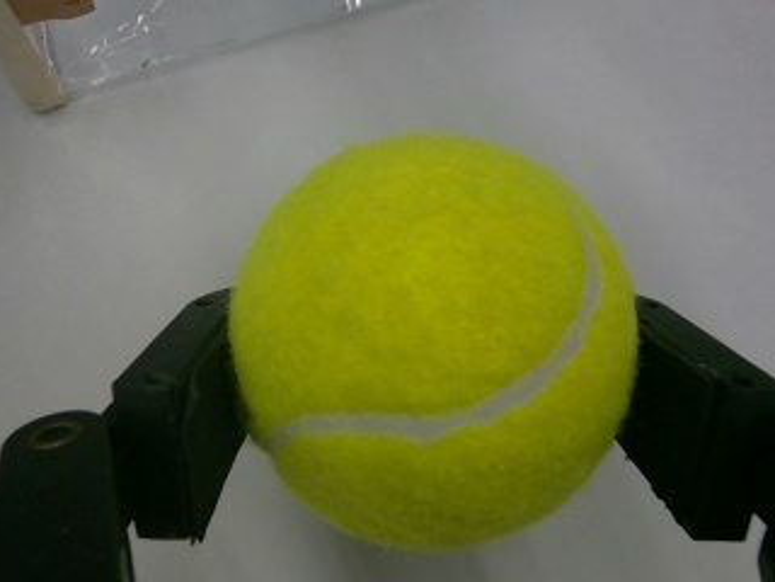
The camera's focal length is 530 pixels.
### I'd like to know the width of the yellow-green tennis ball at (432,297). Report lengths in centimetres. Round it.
6 cm

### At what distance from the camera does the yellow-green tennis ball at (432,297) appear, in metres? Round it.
0.07 m

